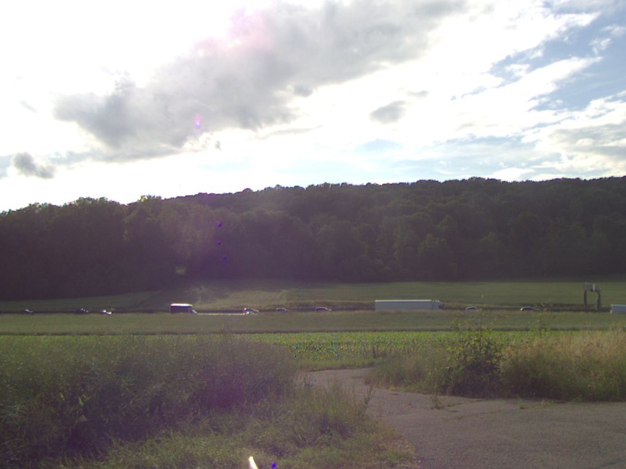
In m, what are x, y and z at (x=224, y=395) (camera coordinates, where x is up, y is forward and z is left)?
(-2.14, 8.14, 1.23)

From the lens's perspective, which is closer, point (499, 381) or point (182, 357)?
point (182, 357)

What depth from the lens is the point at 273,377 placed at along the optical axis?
991cm

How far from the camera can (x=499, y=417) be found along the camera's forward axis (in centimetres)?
815

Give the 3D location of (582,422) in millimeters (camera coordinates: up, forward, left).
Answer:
(-2165, 7490, -3156)

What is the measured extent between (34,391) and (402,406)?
6133mm

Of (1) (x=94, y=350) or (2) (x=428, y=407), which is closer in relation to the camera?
(1) (x=94, y=350)

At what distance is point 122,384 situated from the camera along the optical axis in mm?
5960

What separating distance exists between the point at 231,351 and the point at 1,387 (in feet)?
12.6

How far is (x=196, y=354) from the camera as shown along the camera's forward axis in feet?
24.3

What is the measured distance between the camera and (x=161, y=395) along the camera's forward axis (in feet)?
21.7

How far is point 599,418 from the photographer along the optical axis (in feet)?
26.1

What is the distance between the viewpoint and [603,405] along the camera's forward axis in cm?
905

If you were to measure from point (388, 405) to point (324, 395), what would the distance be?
289cm

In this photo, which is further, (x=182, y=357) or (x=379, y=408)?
(x=379, y=408)

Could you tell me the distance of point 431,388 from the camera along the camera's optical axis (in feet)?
42.1

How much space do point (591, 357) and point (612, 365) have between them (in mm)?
1180

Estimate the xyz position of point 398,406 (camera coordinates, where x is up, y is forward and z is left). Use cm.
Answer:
(-269, 985, -135)

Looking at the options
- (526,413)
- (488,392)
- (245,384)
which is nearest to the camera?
(245,384)

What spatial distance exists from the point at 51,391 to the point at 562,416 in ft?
21.0

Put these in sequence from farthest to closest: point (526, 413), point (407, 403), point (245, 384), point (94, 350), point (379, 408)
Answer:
point (407, 403), point (379, 408), point (526, 413), point (245, 384), point (94, 350)

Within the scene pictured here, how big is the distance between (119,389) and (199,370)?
4.12 feet

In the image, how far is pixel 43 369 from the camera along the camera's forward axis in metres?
5.21
